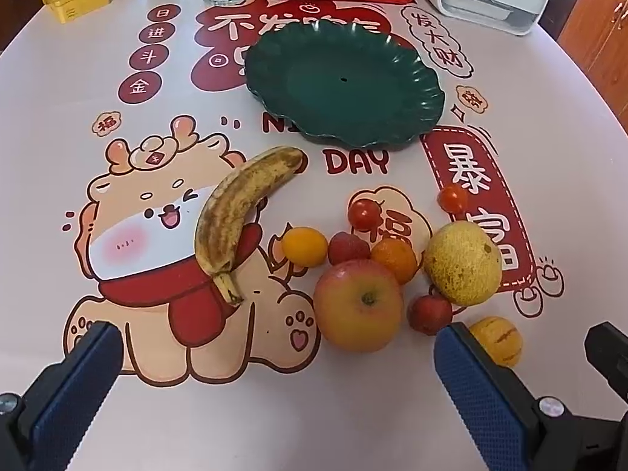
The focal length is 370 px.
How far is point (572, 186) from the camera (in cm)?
37.3
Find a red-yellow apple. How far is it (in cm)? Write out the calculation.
Position in the image: (359, 304)
Edges: (359, 258), (359, 352)
Size in the image = 352 - 258 = 94 px
Physical size ≈ 6.3 cm
Distance = focal length * physical size / size in the image = 370 * 6.3 / 94 = 24.8 cm
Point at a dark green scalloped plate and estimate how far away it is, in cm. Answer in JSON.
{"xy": [346, 86], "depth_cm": 41.5}
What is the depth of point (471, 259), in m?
0.24
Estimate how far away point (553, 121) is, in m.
0.44
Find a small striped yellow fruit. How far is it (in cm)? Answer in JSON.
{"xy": [498, 340], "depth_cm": 22.2}
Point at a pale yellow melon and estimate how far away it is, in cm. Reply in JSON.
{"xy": [461, 264], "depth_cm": 24.1}
